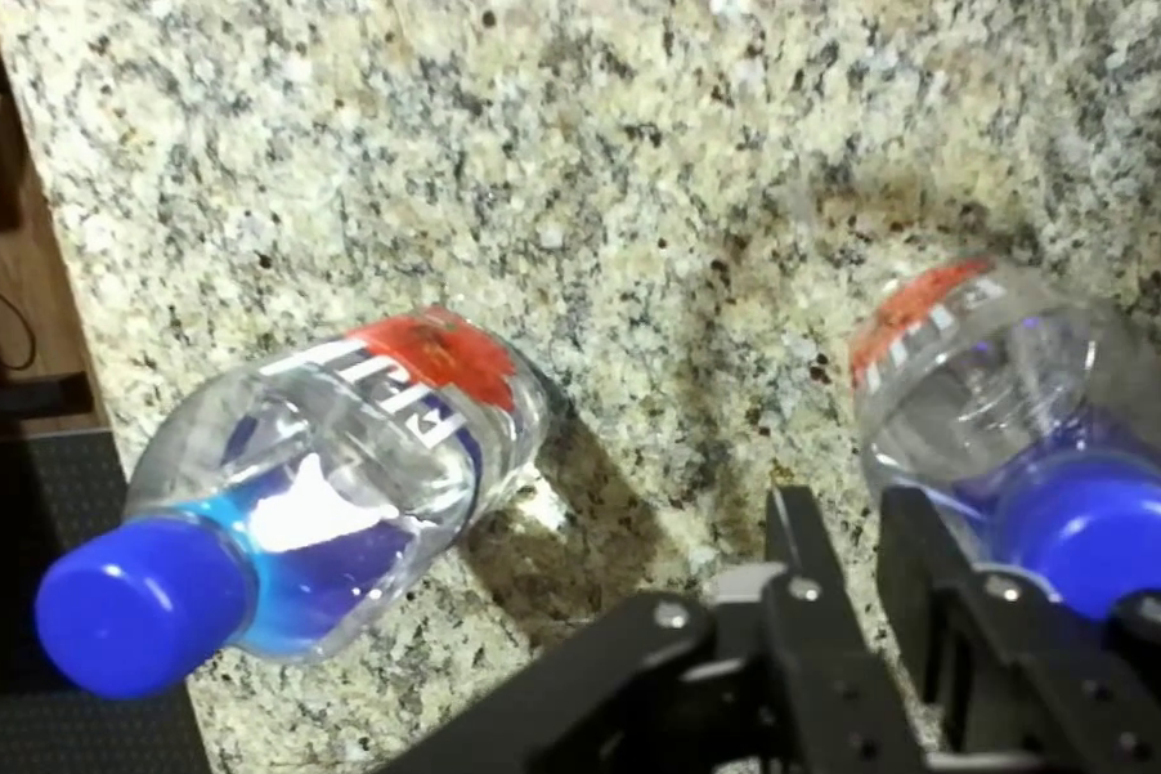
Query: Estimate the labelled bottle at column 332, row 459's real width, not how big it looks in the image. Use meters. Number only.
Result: 0.064
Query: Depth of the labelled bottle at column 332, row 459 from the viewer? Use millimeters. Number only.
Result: 209
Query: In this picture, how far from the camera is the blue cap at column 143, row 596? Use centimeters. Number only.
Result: 16.5
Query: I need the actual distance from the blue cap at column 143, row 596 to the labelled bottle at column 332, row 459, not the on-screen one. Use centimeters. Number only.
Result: 5.3
